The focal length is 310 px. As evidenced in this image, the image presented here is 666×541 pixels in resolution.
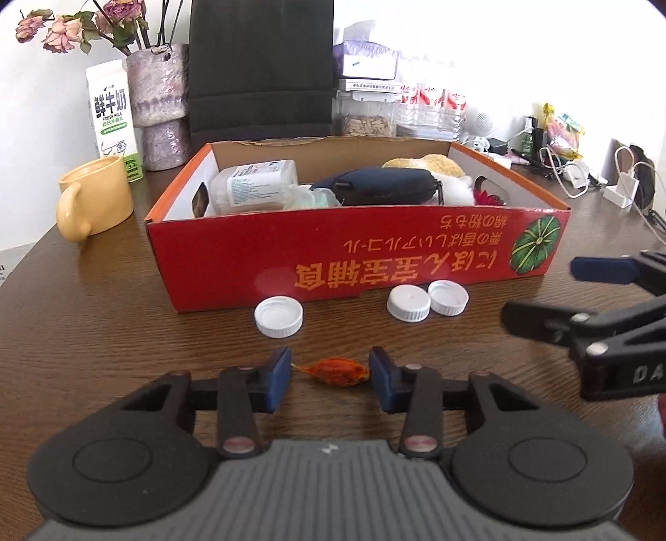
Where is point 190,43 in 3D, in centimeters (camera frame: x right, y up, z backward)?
(-24.0, 39.8, -37.5)

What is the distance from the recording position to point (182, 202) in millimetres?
212

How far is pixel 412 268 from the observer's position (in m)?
0.21

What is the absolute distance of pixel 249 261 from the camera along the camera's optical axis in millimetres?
180

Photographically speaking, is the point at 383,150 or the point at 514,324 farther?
the point at 383,150

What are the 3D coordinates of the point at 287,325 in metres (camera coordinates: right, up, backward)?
(-0.026, -0.028, -0.182)

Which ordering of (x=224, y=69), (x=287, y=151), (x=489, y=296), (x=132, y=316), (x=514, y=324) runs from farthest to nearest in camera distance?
(x=224, y=69)
(x=287, y=151)
(x=489, y=296)
(x=132, y=316)
(x=514, y=324)

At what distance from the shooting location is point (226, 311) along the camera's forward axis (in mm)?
202

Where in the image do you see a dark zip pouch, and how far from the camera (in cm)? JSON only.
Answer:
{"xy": [374, 186], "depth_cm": 21.4}

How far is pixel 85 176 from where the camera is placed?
0.25 meters

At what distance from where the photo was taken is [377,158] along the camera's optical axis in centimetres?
38.1

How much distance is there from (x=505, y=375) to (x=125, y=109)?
2.001 ft

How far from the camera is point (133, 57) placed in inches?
13.67

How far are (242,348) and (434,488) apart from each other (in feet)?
0.50

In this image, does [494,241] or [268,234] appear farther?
[494,241]

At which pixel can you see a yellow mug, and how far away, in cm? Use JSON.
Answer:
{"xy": [96, 199], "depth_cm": 27.6}

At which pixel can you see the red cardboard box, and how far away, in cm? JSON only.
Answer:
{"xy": [357, 254], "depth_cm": 19.1}

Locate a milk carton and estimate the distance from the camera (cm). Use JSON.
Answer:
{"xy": [112, 116], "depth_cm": 36.9}

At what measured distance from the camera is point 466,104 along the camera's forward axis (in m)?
0.61

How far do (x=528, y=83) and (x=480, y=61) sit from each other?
173 mm

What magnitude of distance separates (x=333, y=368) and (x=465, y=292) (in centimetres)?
11.7

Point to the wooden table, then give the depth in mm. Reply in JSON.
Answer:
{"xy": [83, 333], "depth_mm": 175}

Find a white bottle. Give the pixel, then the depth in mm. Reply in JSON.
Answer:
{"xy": [254, 183], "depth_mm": 287}
